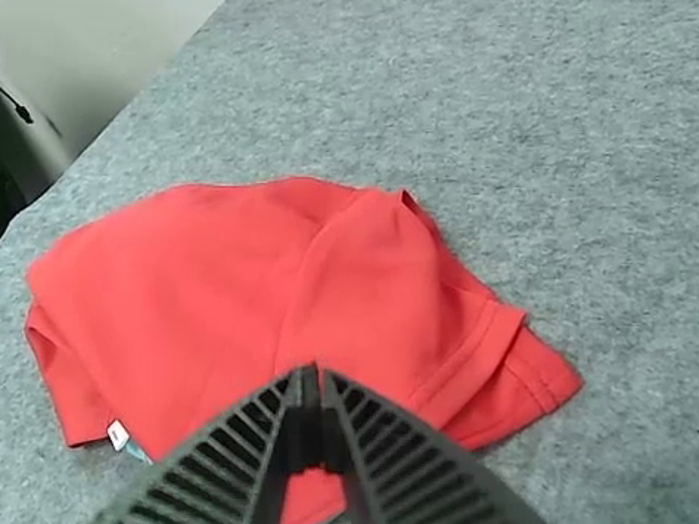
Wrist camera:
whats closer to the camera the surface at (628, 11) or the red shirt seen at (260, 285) The red shirt seen at (260, 285) is the nearer one.
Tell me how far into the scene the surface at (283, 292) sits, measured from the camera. Maybe 27.0 centimeters.
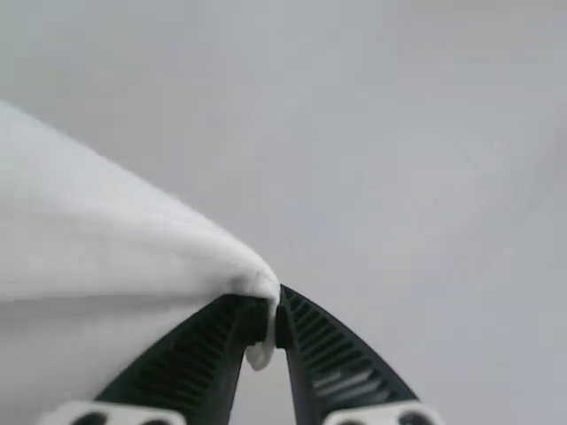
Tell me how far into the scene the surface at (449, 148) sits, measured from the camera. Maybe 31.2 centimeters.
